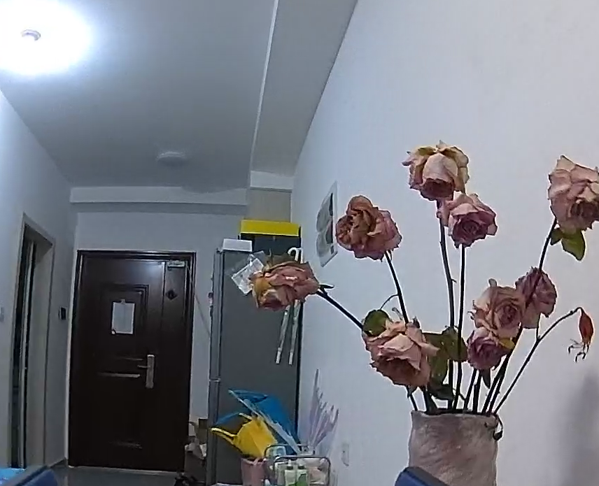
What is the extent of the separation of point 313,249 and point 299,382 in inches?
32.84

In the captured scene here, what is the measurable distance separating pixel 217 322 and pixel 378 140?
5.875 ft

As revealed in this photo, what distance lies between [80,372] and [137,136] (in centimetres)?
235.7

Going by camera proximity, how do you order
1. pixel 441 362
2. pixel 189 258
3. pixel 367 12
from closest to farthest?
pixel 441 362
pixel 367 12
pixel 189 258

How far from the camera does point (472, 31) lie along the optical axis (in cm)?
107.2

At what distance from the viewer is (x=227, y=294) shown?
3242 millimetres

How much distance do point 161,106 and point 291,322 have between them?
5.500ft

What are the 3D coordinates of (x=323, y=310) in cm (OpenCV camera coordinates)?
(12.3, 34.1, 263.0)

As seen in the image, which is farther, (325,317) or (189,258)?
(189,258)

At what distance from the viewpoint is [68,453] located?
14.204ft

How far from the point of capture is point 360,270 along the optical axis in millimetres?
2037

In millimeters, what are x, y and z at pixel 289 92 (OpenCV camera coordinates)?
(-40, -879, 2948)

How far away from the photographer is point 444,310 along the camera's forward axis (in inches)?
47.35

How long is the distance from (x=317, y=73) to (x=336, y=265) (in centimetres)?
107.1

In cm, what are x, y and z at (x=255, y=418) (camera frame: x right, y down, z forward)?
(-23.9, 96.9, 276.4)

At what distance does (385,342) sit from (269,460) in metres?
1.99

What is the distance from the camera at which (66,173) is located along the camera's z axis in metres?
4.36

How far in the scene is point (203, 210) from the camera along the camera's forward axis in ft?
16.46

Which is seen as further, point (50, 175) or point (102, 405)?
point (102, 405)

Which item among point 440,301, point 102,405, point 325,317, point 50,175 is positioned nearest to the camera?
point 440,301

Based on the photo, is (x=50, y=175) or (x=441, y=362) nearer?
(x=441, y=362)

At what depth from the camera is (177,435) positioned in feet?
15.03

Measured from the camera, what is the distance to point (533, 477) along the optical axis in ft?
2.40
